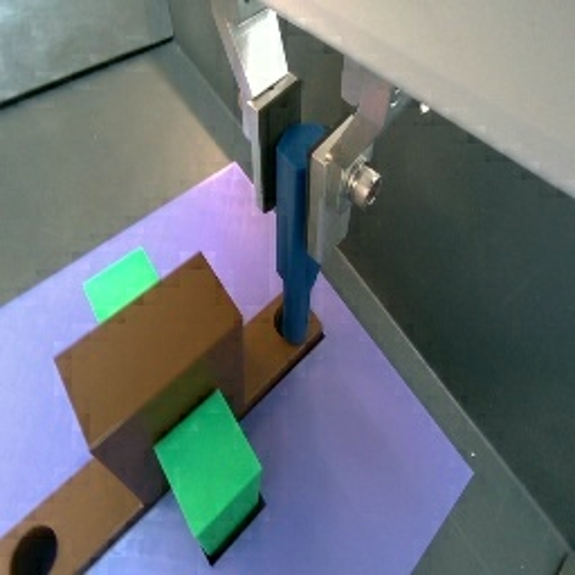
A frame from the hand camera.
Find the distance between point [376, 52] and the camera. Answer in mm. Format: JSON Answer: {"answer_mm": 73}
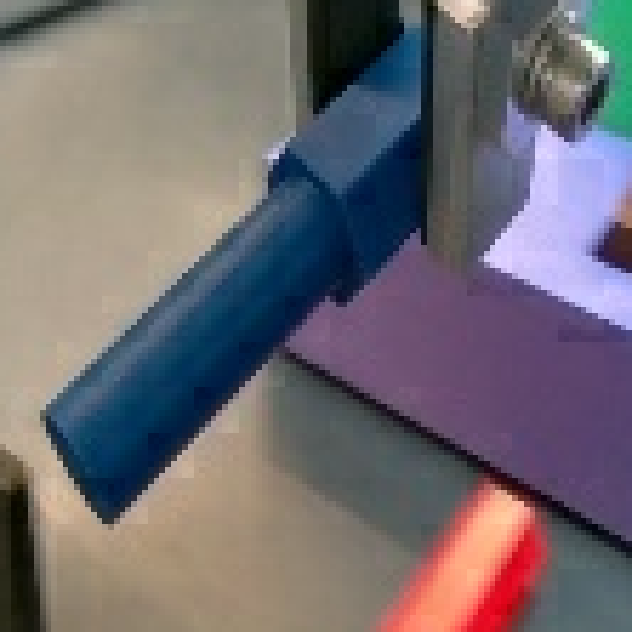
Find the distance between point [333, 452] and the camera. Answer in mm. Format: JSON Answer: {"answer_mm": 276}
